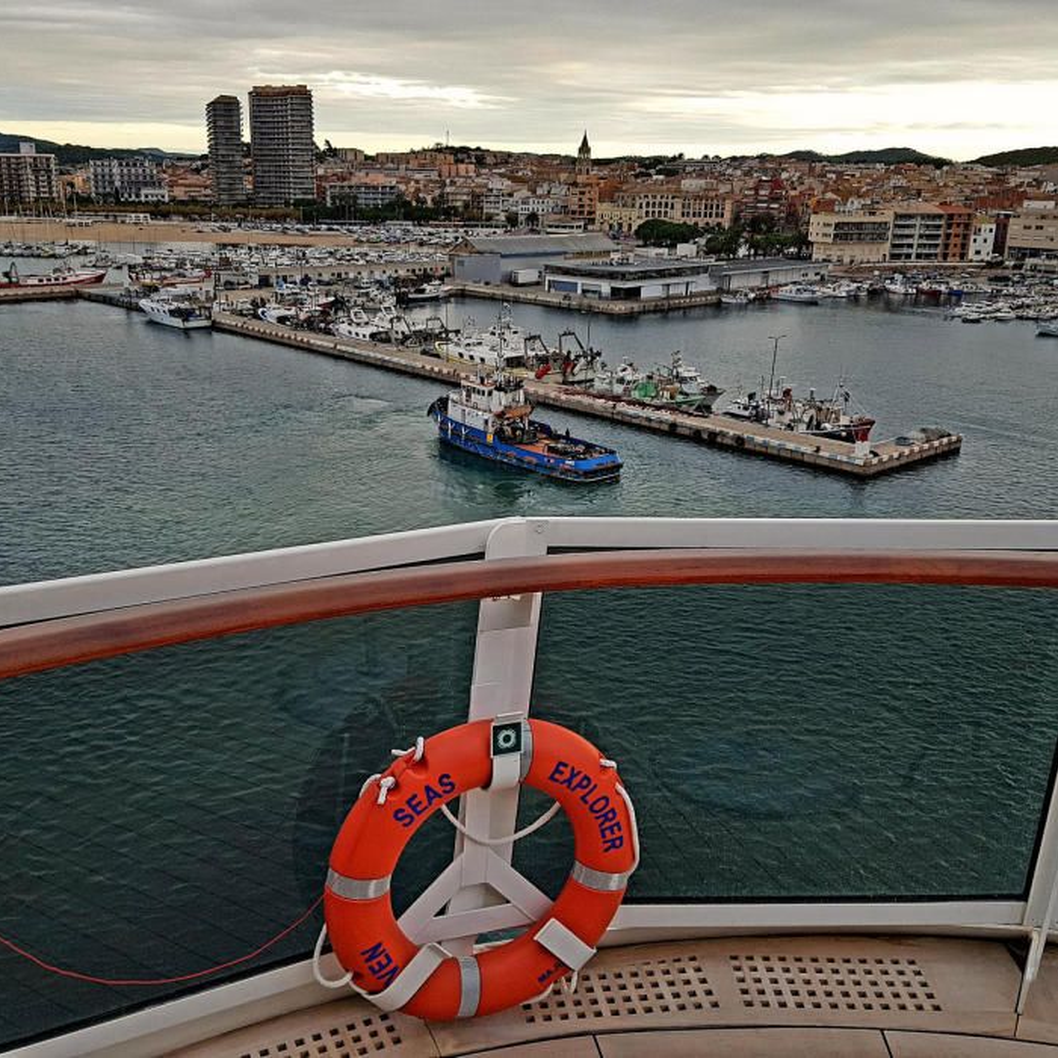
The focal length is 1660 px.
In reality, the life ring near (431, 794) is 73 cm wide.
